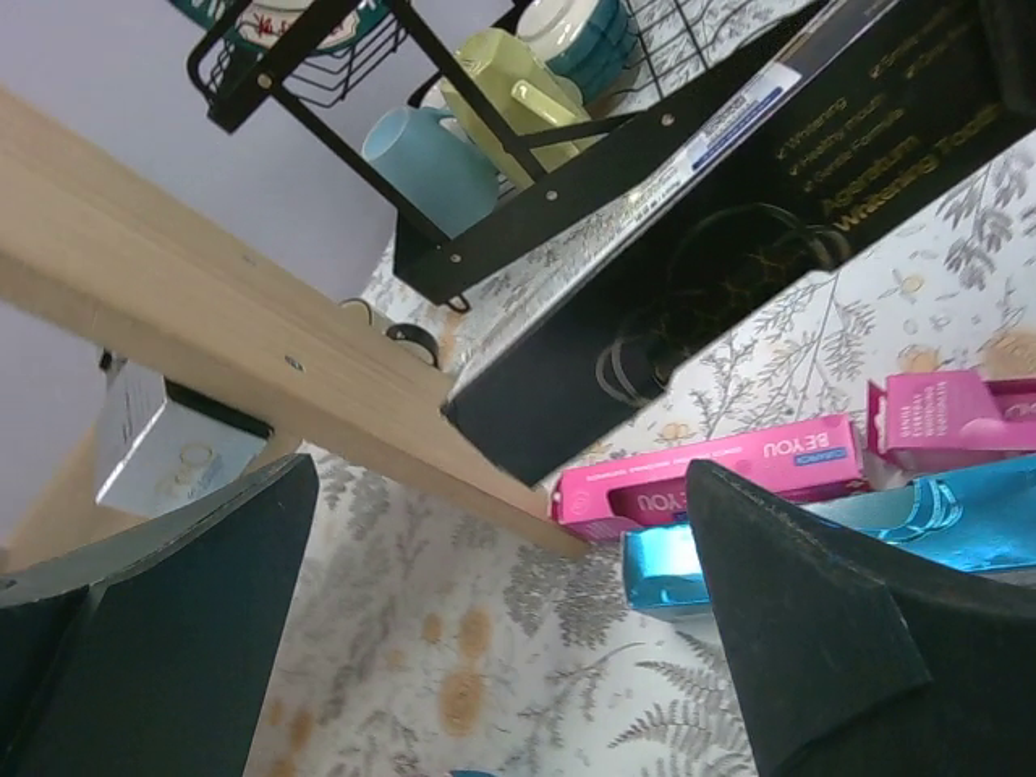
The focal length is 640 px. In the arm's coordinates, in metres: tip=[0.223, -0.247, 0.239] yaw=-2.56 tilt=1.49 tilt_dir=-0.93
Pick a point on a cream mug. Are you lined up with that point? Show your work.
Cream mug: pixel (534, 101)
Going straight down, the gripper lands at: (795, 641)
Offset right in the picture ≈ -0.062 m
Offset up in the picture ≈ 0.360 m
Picture right, in the arm's axes = (cos(yaw), sin(yaw)) = (cos(-2.56), sin(-2.56)) = (-0.836, -0.549)
Picture up, in the arm's axes = (-sin(yaw), cos(yaw)) = (0.549, -0.836)
Move = offset right × picture right + offset up × picture up = -0.062 × (-0.836, -0.549) + 0.360 × (0.549, -0.836) = (0.249, -0.267) m
Goal = tip + move = (0.223, -0.247) + (0.249, -0.267) = (0.472, -0.514) m
Length of the move = √(0.249² + (-0.267)²) = 0.365 m
Lined up (within 0.02 m)? 0.365 ≥ 0.02, so no
